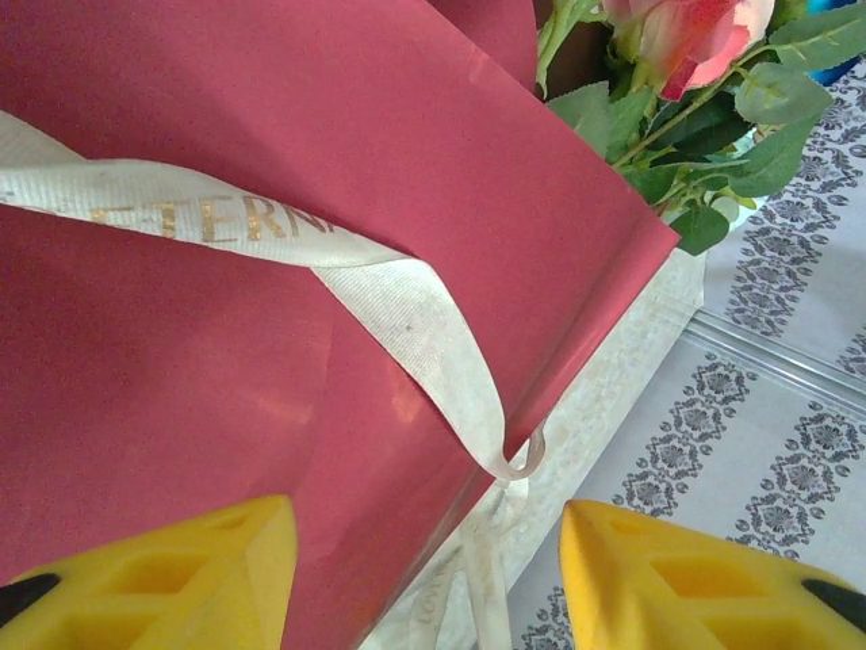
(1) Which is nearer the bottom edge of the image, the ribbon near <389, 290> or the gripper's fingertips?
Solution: The gripper's fingertips
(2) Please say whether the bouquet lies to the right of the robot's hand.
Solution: Yes
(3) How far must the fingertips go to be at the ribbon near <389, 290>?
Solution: Approx. 6.9 centimeters
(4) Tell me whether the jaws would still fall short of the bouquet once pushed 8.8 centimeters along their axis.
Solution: Yes
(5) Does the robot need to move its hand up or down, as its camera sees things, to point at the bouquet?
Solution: Up
